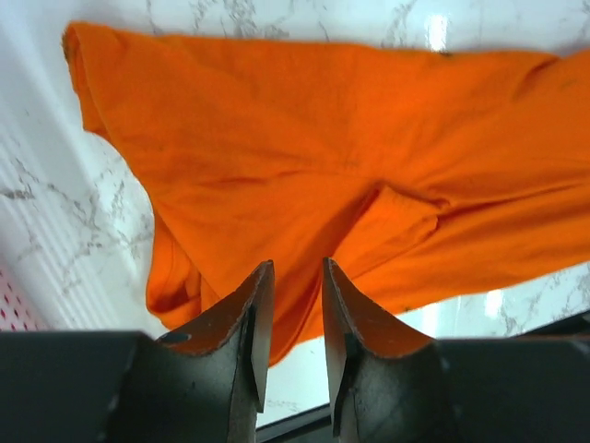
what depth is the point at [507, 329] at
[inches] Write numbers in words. Sixteen inches.
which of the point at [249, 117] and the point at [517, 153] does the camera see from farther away The point at [517, 153].
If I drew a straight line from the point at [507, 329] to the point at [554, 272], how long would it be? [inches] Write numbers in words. Three inches.
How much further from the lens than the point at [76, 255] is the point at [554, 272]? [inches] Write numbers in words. Six inches.
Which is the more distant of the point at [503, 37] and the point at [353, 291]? The point at [503, 37].
